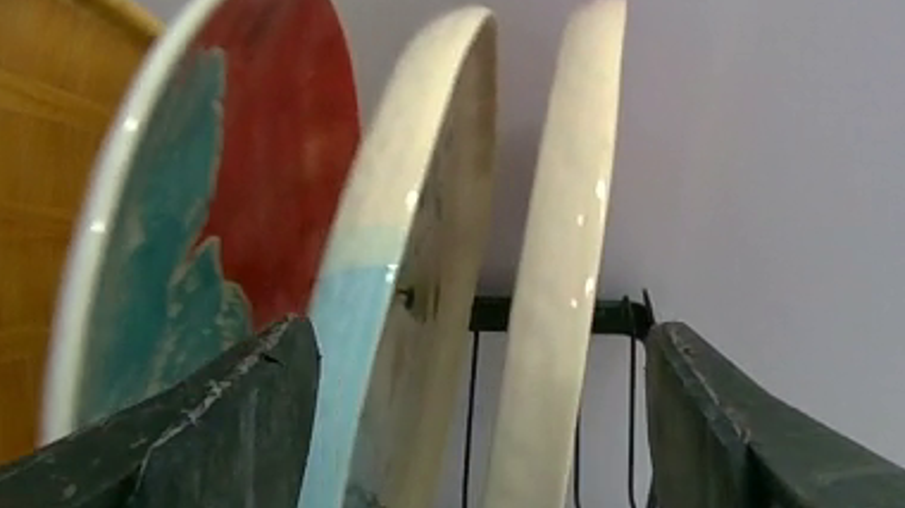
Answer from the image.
### Do the jaws appear to the left of the red-teal floral plate at (232, 156)? Reply YES or NO.
NO

### In this photo, which way must the plain cream plate at (565, 251) travel vertically to reach the red-teal floral plate at (232, 156): up or down?
up

### Which direction, right or left, would a robot push the red-teal floral plate at (232, 156) to get it to the plain cream plate at (565, 251)?
right

### does moving the red-teal floral plate at (232, 156) to the plain cream plate at (565, 251) mean bringing it closer to the camera or farther from the camera?
closer

